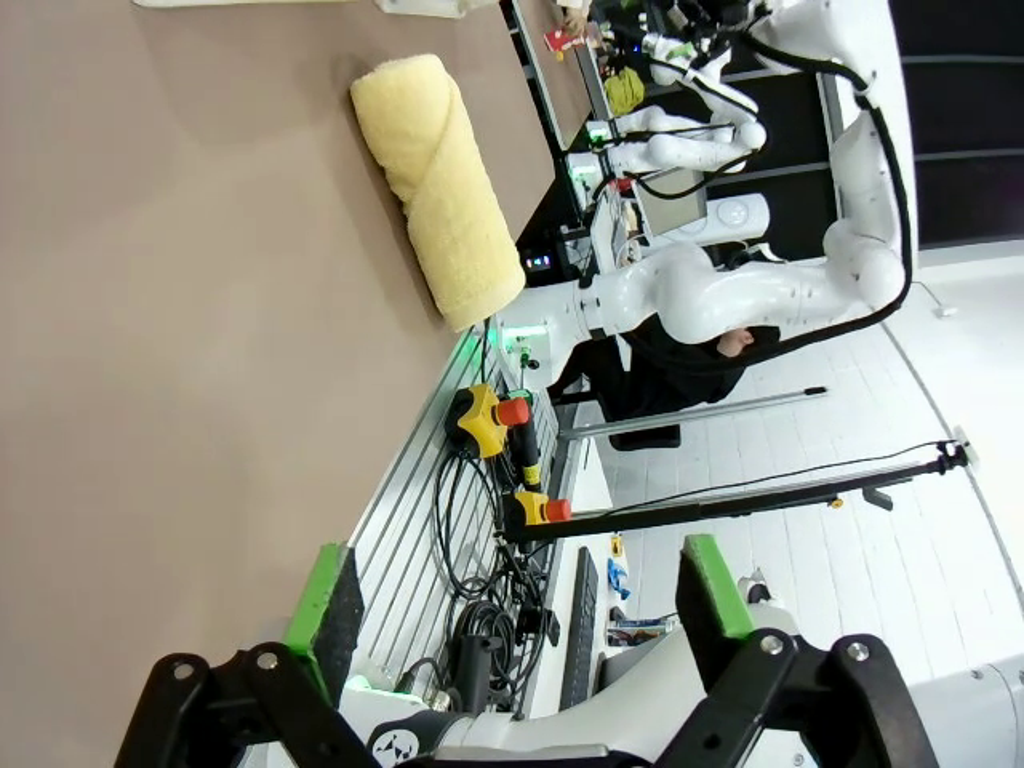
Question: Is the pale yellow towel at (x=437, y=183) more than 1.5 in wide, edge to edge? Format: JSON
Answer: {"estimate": true}

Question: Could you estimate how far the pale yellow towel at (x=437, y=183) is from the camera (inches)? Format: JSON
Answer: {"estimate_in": 16.1}

